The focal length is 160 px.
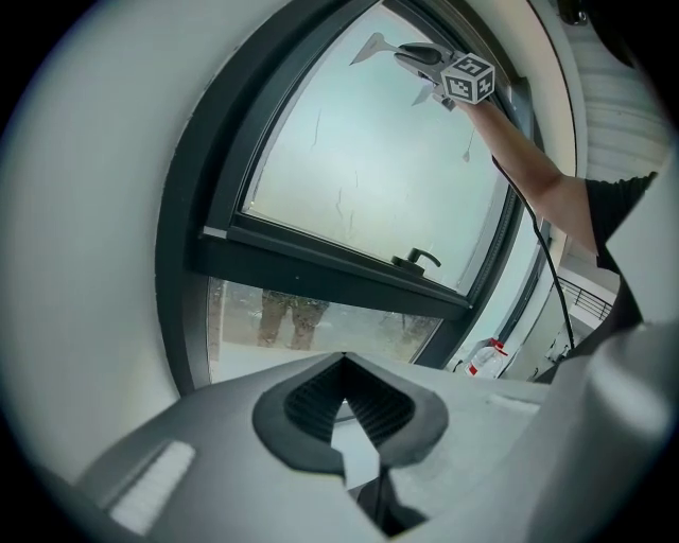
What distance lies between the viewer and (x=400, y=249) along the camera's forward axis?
0.399 m

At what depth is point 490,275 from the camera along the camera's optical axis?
517 mm

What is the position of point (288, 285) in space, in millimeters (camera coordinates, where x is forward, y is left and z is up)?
(263, 91, -22)

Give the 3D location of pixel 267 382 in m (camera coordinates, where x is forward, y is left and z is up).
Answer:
(0.065, 0.036, -0.054)

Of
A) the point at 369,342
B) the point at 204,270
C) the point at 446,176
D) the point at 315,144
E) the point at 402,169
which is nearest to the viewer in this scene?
the point at 204,270

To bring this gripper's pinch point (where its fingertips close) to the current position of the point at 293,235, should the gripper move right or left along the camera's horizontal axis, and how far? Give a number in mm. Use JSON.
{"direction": "left", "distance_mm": 86}

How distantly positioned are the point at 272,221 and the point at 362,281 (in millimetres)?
200

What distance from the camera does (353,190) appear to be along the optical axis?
0.305m

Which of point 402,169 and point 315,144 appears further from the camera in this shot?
point 402,169

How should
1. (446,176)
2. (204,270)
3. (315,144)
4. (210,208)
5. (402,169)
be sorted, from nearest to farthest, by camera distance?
(210,208)
(204,270)
(315,144)
(402,169)
(446,176)

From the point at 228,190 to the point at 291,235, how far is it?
112mm

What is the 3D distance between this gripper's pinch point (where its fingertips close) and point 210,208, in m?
0.235

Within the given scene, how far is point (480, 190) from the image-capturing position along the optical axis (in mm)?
448

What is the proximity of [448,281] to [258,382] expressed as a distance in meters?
0.655

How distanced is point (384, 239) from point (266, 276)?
271 millimetres

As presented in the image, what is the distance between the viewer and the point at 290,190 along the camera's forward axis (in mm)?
268

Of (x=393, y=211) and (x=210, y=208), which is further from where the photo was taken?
(x=393, y=211)

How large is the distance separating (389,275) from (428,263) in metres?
0.173

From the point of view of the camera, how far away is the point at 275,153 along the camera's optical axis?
0.233m

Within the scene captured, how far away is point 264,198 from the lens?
256 millimetres

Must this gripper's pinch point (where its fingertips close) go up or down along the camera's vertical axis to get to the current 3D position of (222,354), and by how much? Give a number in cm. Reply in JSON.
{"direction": "down", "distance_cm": 23.5}

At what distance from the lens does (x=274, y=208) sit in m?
0.267

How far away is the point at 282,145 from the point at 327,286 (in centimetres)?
27.3

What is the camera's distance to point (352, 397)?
0.094m

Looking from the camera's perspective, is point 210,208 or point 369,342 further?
point 369,342

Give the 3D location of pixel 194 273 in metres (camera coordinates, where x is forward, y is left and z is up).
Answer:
(0.208, 0.241, -0.001)

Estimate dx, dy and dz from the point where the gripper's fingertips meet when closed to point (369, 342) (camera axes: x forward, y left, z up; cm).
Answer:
(49.0, -10.3, -22.2)
